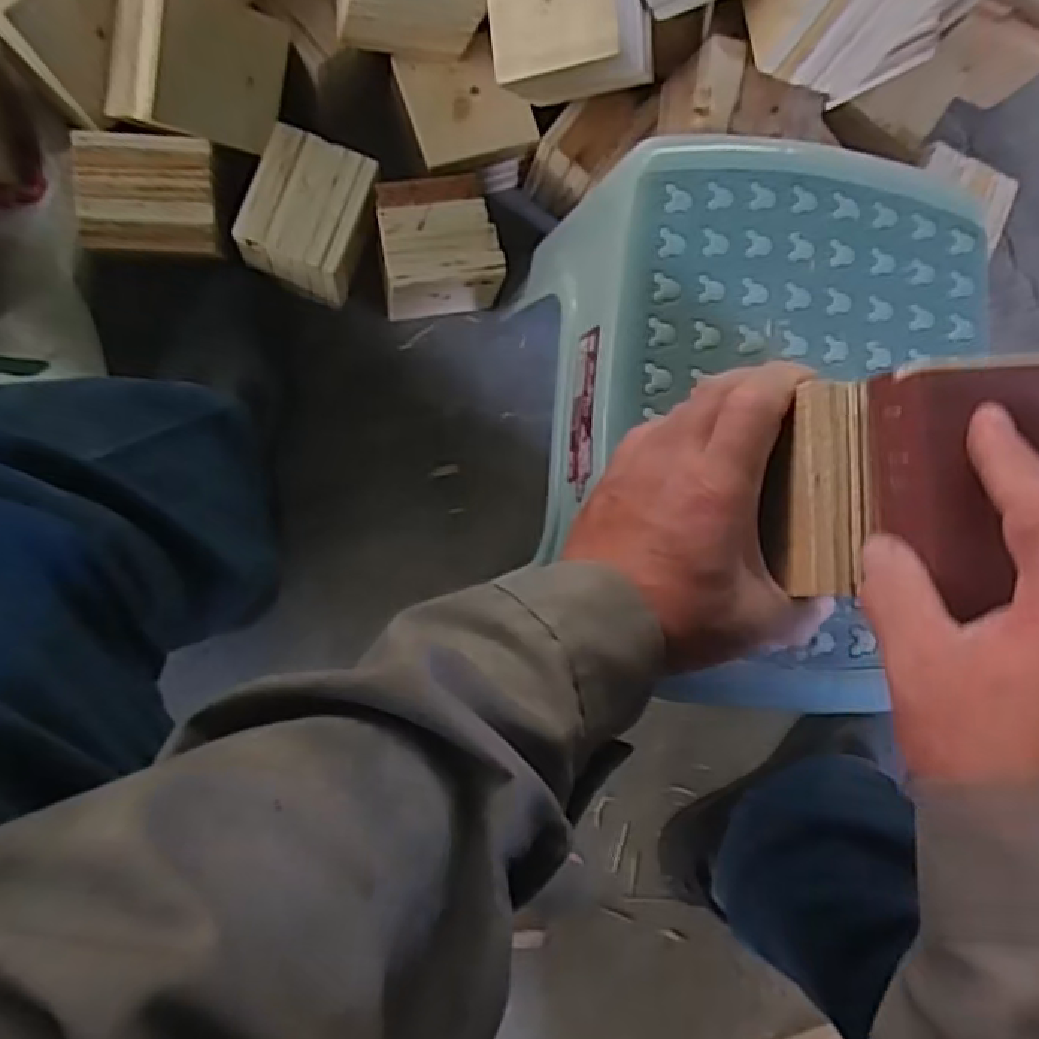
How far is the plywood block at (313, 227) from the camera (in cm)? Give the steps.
Edge pixels: (343, 146), (285, 284)
Real size: about 11.6 cm
Apparent size = sqrt((343 - 285)^2 + (284 - 146)^2) = 150 px
Focal length: about 850 px
Distance = focal length * real size / apparent size = 850 * 11.6 / 150 = 65.7 cm
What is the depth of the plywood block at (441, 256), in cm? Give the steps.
Edge pixels: (433, 177), (449, 315)
Real size: about 11.2 cm
Apparent size = sqrt((449 - 433)^2 + (315 - 177)^2) = 139 px
Distance = focal length * real size / apparent size = 850 * 11.2 / 139 = 68.5 cm
